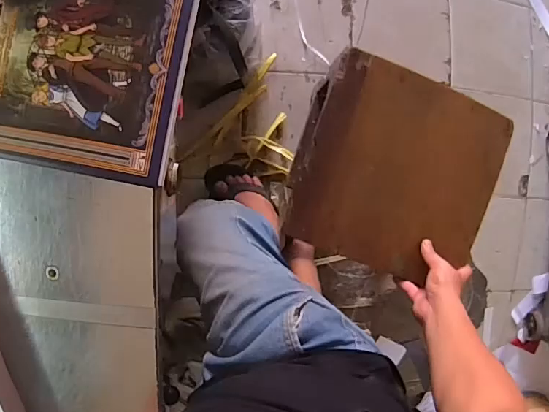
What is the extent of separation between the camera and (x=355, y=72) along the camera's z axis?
2.036 ft

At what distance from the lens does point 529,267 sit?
1.21 metres

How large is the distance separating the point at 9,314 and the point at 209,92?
817mm

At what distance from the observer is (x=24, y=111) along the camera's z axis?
0.37m

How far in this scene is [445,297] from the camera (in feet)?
1.82

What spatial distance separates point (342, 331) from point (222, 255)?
194 mm

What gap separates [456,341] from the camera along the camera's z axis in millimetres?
481

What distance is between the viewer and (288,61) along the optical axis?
1126 mm

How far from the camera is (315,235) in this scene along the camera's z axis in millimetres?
654

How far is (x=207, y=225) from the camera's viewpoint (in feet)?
2.17

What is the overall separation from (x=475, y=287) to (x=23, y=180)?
1219 millimetres

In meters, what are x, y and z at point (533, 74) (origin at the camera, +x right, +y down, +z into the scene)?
(0.757, -0.376, 1.107)

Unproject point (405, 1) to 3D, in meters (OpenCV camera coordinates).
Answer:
(0.366, -0.544, 1.092)

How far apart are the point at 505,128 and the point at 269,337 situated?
468 mm

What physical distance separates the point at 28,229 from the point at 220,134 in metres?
0.79

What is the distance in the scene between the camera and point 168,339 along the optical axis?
2.909 feet

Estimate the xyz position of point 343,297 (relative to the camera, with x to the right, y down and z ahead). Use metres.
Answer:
(0.197, 0.254, 1.247)

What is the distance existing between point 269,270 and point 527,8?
109.9cm
